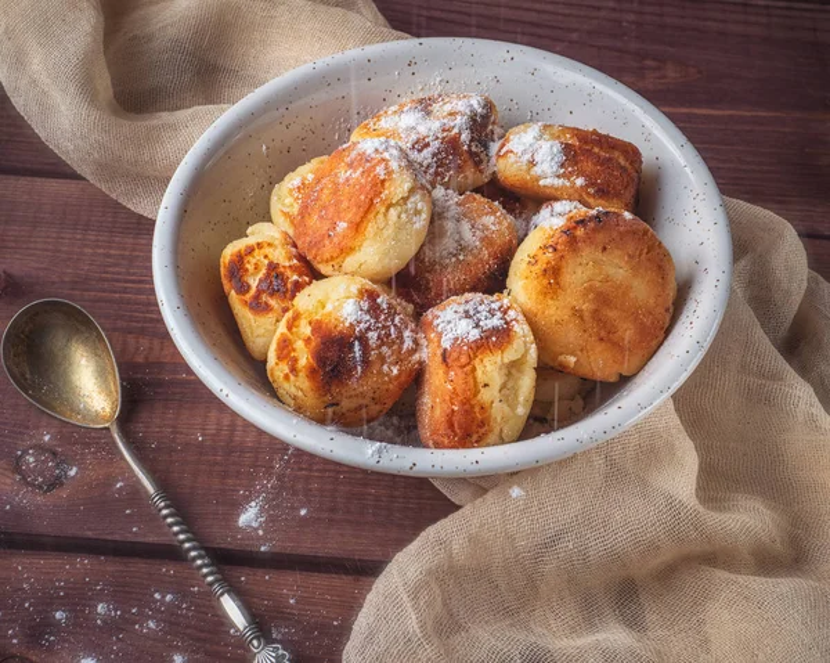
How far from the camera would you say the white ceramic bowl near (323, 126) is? 52.0 centimetres.
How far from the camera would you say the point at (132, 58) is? 60.6 centimetres.
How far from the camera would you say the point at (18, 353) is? 53.5 centimetres.
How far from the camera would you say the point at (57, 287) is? 55.5 centimetres.
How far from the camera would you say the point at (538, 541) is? 48.6 centimetres.
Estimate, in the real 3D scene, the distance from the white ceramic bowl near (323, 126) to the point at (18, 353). 13.4 centimetres.
